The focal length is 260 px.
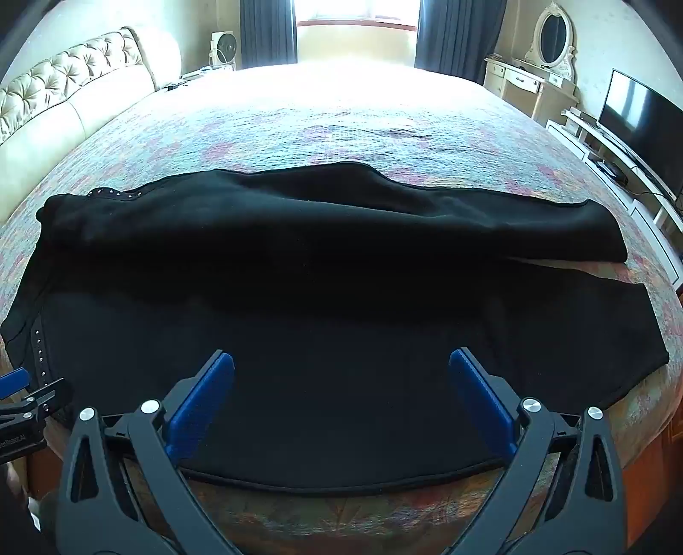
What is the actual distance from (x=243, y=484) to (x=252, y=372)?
75 mm

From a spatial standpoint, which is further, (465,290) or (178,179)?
(178,179)

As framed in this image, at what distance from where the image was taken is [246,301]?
18.8 cm

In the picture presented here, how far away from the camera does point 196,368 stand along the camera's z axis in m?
0.155

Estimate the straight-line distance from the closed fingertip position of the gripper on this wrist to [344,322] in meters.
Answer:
0.051

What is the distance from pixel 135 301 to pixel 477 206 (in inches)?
13.23

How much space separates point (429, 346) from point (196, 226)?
208 mm

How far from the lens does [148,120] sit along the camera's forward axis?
21.52 inches

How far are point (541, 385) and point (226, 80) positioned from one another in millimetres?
1377

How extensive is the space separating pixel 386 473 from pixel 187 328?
16.7 cm

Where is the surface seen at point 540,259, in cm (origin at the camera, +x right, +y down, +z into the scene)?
(20.1, -2.0, 21.4)

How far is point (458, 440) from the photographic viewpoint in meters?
0.129

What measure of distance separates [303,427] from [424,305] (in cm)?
11.8

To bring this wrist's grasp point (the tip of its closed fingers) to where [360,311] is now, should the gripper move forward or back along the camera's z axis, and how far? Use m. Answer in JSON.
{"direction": "forward", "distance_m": 0.056}

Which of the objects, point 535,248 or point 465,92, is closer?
point 535,248

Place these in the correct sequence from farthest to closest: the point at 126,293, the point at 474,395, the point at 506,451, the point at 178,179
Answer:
the point at 178,179, the point at 126,293, the point at 474,395, the point at 506,451

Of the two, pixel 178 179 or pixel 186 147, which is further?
pixel 186 147

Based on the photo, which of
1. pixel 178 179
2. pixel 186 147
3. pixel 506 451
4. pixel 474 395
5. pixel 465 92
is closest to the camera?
pixel 506 451

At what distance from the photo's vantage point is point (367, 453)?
12.8 centimetres

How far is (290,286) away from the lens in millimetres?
196

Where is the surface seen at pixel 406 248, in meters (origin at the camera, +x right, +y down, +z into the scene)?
(0.050, -0.024, 0.202)

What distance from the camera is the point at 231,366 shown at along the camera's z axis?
0.339 feet

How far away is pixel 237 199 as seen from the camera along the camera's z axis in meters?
0.224

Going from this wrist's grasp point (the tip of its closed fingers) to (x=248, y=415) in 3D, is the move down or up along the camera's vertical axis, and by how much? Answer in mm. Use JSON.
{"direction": "down", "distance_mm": 47}

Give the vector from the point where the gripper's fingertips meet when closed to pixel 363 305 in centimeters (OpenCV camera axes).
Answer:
(1.4, -1.7, 5.8)

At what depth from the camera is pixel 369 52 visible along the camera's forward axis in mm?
2078

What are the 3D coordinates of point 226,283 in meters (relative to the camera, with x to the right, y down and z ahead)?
(-0.092, 0.004, 0.197)
